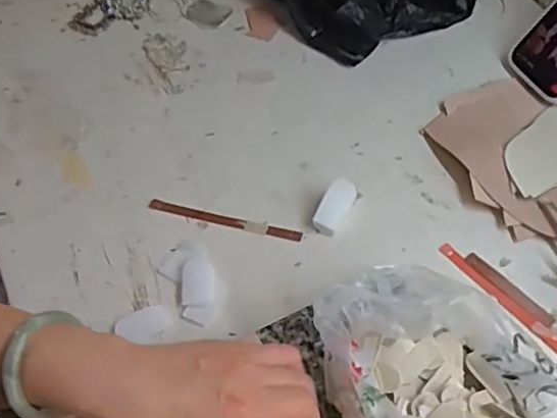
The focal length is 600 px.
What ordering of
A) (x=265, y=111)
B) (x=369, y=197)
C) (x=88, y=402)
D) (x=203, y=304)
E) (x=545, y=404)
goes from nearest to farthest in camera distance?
1. (x=88, y=402)
2. (x=545, y=404)
3. (x=203, y=304)
4. (x=369, y=197)
5. (x=265, y=111)

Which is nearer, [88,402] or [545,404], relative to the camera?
[88,402]

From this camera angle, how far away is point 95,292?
497 mm

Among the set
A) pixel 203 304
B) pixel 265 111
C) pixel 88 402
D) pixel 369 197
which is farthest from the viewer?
pixel 265 111

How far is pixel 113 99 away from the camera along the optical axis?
624 mm

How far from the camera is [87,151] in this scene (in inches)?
23.24

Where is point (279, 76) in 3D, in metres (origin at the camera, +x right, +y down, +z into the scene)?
(0.000, -0.133, 0.636)

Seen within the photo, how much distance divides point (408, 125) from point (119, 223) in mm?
286

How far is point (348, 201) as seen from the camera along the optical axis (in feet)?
1.73

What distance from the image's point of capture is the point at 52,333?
1.161 feet

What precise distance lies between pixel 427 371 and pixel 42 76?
1.649 ft

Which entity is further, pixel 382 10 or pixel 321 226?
pixel 382 10

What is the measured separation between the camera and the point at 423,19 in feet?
2.21

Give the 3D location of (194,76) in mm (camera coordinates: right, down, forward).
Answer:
(-89, -137, 647)

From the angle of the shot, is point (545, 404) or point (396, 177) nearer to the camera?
point (545, 404)

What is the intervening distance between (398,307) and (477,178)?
18.2 centimetres

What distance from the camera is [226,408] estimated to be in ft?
1.06

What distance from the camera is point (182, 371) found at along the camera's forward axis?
33.3 centimetres

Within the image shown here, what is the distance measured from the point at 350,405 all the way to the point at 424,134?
29.3 cm

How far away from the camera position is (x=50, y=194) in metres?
0.56

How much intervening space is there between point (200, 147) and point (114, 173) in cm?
8.5

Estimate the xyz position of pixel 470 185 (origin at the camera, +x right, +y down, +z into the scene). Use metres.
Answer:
(0.167, -0.020, 0.536)

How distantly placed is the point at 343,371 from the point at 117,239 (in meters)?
0.24
